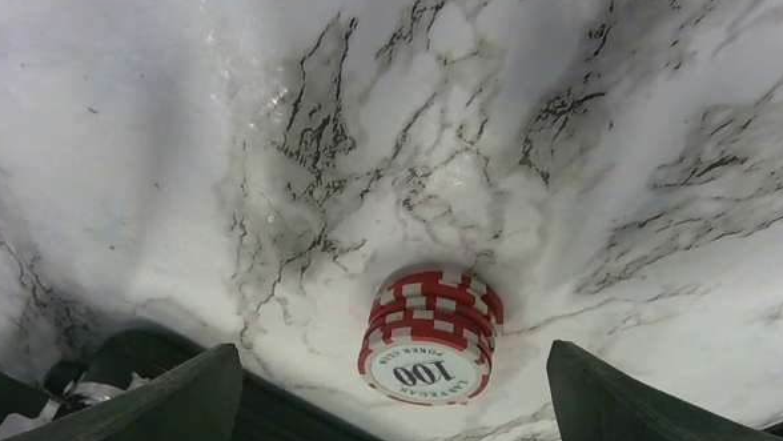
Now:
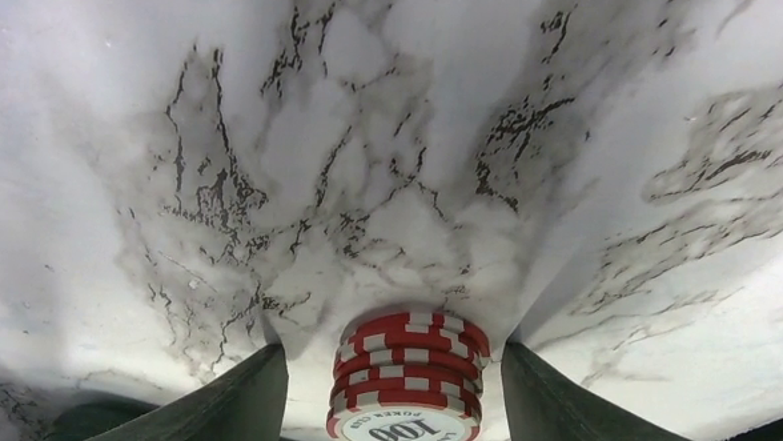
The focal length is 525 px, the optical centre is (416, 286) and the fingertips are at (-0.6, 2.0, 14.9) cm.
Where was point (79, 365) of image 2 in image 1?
[143, 290]
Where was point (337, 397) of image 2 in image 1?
[373, 333]
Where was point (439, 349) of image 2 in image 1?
[465, 303]
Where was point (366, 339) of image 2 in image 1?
[405, 286]
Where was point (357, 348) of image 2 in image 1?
[396, 293]
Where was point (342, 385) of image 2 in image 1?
[378, 324]
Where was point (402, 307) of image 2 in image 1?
[437, 266]
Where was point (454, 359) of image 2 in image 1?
[476, 313]
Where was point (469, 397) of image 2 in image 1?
[484, 348]
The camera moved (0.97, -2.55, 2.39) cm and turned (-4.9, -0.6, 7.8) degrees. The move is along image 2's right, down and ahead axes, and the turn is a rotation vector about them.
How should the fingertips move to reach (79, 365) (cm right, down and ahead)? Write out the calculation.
In image 1: (143, 290)
Lens distortion: small
Without the rotation = (143, 290) rotated by (4.9, 0.6, -7.8) degrees = (150, 282)
Parallax in y = 282 - 365 = -83 px
Pixels from centre = 282 - 286 = -4 px
Depth = (focal length × move down - pixels from centre × move ahead) / parallax = (525 × (-2.55) - (-4) × 2.39) / (-83) = (-1338.75 - (-9.56)) / (-83) = -1329.19 / (-83) = 16.0 cm
Right of the camera = (x - centre x) × depth / focal length = (79 - 416) × 16.0 / 525 = -10.3 cm
Down from the camera = (y - centre y) × depth / focal length = (365 - 286) × 16.0 / 525 = 2.4 cm
From the fingertips = (right, down, depth) - fingertips = (-10.3, 2.4, 16.0) - (-0.6, 2.0, 14.9) = (-9.7, 0.4, 1.1) cm
Would closing now pinch that exact spot? no
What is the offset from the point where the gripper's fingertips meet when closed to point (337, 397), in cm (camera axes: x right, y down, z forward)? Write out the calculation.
In image 1: (373, 333)
Lens distortion: small
Without the rotation = (373, 333) rotated by (4.9, 0.6, -7.8) degrees = (382, 293)
Parallax in y = 293 - 397 = -104 px
Pixels from centre = 293 - 286 = 7 px
Depth = (focal length × move down - pixels from centre × move ahead) / parallax = (525 × (-2.55) - 7 × 2.39) / (-104) = (-1338.75 - 16.73) / (-104) = -1355.48 / (-104) = 13.0 cm
Right of the camera = (x - centre x) × depth / focal length = (337 - 416) × 13.0 / 525 = -2.0 cm
Down from the camera = (y - centre y) × depth / focal length = (397 - 286) × 13.0 / 525 = 2.7 cm
From the fingertips = (right, down, depth) - fingertips = (-2.0, 2.7, 13.0) - (-0.6, 2.0, 14.9) = (-1.4, 0.7, -1.9) cm
Would closing now pinch that exact spot? yes
